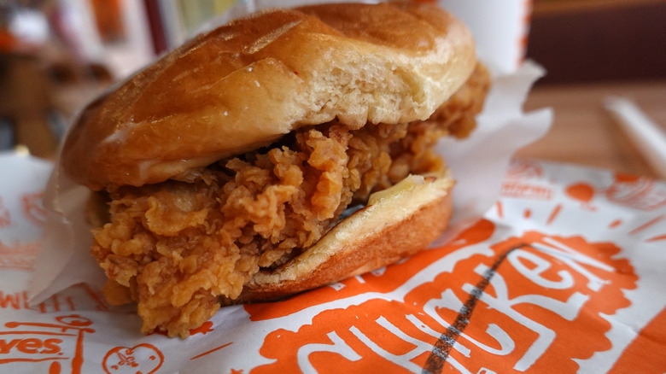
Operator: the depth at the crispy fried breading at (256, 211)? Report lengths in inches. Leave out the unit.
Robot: 4.6
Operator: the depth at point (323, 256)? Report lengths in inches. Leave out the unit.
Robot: 5.2
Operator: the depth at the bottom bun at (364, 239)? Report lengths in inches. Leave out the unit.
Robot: 5.5
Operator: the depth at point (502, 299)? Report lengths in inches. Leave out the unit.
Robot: 5.4
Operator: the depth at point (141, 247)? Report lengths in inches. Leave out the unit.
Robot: 4.8
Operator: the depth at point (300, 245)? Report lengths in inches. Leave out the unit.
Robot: 5.2
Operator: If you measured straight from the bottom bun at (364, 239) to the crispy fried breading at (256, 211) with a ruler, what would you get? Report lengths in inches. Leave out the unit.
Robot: 1.5
